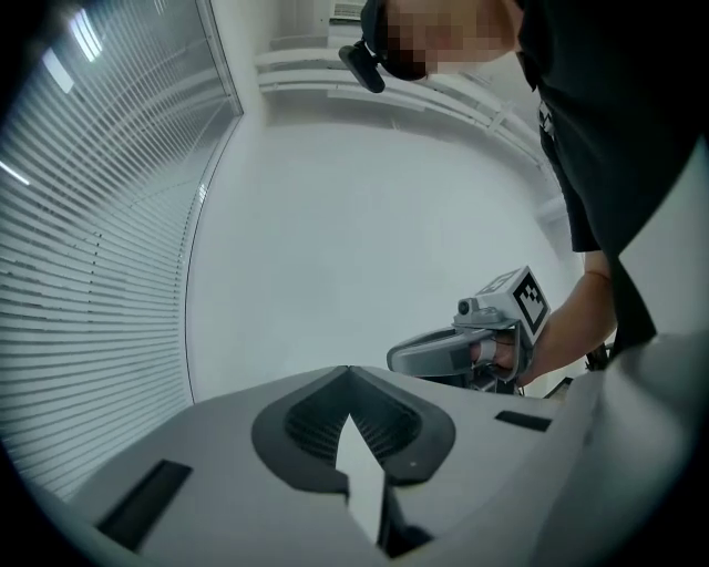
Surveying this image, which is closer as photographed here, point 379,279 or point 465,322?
point 465,322

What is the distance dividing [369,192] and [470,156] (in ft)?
4.090

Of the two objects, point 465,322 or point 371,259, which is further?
point 371,259

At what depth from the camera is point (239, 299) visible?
752 mm

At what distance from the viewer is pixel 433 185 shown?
1.040 metres

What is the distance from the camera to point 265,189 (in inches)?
34.52

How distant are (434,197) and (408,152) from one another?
0.448m

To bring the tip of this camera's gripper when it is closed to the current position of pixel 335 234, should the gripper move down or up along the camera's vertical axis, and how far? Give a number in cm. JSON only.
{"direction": "up", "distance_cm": 32.0}

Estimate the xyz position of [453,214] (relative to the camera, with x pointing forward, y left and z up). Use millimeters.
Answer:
(1023, -698, 484)

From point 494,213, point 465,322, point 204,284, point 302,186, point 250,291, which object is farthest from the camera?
point 494,213

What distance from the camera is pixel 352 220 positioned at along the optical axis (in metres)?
0.910

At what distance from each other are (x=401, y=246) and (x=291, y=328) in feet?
2.415

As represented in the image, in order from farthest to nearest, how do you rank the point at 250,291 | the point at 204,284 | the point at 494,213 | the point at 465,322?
the point at 494,213
the point at 250,291
the point at 204,284
the point at 465,322

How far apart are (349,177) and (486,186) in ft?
4.128

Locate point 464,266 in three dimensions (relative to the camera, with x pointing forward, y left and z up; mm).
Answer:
(968, -719, 110)

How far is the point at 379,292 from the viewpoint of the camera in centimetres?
86.6

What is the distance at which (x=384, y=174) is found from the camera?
0.995 m

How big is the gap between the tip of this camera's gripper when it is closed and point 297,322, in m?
0.749

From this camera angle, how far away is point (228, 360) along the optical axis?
2.211 feet

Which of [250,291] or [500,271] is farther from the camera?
[500,271]

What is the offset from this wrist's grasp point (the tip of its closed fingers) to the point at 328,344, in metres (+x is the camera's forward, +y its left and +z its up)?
(0.684, 0.135, -0.254)

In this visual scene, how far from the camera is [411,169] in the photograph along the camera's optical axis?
103.6 cm

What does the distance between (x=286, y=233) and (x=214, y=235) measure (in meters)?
0.369

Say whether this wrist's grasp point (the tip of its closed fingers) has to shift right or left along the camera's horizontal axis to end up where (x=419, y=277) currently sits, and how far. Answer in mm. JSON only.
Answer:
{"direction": "right", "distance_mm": 362}

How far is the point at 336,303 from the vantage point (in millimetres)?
829

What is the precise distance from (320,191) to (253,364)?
102.3 cm

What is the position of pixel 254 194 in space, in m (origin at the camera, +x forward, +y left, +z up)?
(0.871, 0.615, 0.549)
